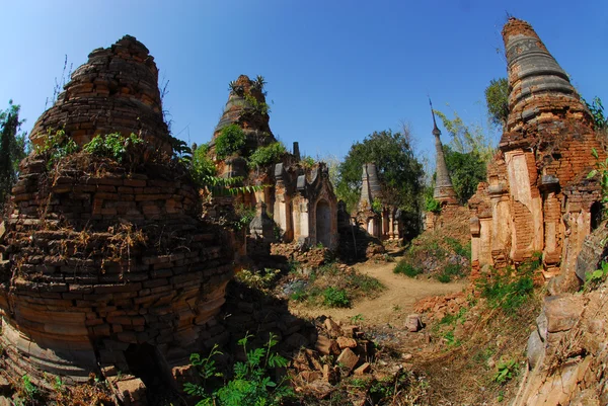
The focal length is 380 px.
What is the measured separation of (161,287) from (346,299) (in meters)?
8.27

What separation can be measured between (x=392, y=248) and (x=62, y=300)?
2408 cm

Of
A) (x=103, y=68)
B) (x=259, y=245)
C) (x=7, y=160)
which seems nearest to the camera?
(x=103, y=68)

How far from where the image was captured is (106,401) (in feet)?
12.5

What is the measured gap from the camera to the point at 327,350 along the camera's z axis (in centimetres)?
511

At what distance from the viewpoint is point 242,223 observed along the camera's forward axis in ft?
46.4

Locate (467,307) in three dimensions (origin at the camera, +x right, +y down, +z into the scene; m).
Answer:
(3.59, 2.29, 8.31)

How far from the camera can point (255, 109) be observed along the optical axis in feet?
73.3

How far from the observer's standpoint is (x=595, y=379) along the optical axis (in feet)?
7.72

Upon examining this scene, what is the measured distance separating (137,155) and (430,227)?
876 inches

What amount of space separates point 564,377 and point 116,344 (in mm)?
4197

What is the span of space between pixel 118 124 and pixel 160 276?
2.42m

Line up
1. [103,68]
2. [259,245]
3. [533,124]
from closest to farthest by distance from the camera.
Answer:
[103,68]
[533,124]
[259,245]

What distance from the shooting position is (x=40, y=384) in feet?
13.4

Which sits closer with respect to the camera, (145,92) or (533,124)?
(145,92)

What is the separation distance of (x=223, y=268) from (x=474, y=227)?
698 centimetres

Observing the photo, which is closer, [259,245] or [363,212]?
[259,245]

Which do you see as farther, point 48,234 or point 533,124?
point 533,124

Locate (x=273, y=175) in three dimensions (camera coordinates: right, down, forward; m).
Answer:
(-1.59, -1.41, 19.50)

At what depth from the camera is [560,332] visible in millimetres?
3086

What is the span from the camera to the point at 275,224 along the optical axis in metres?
17.5

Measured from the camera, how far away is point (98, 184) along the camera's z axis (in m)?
4.34

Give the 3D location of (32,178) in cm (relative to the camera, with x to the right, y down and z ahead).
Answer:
(-331, -30, 462)
